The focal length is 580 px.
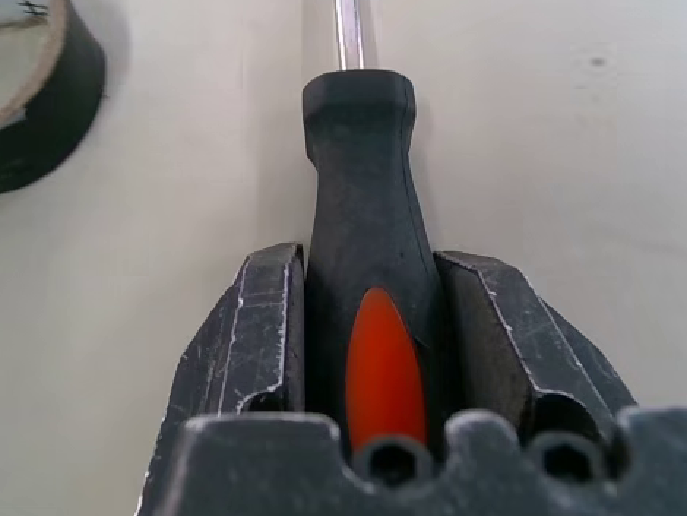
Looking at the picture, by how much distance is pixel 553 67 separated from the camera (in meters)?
0.126

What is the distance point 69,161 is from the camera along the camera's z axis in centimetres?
12.0

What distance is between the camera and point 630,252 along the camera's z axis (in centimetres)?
10.9

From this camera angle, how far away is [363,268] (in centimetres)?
8.8

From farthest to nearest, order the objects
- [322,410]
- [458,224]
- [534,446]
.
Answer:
[458,224], [322,410], [534,446]

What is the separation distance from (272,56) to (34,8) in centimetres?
5.3

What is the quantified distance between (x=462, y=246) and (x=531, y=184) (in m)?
0.020

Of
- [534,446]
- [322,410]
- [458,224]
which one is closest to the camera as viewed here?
[534,446]

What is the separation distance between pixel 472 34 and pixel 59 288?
0.332 feet

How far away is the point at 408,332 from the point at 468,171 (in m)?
0.047

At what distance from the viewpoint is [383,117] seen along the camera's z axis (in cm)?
10.2

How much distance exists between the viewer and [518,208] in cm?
11.3

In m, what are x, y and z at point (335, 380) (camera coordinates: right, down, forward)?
(-0.001, 0.017, 0.080)

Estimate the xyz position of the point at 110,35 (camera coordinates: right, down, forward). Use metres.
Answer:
(-0.054, -0.052, 0.133)

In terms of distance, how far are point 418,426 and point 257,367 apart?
0.071 ft

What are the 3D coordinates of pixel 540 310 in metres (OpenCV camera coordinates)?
(0.024, 0.006, 0.072)

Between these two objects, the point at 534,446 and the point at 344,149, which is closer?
the point at 534,446

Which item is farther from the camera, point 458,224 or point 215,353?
point 458,224

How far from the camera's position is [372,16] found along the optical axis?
131 millimetres

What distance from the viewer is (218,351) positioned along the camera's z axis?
67 mm

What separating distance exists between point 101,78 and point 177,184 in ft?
0.108

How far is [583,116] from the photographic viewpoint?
121 millimetres
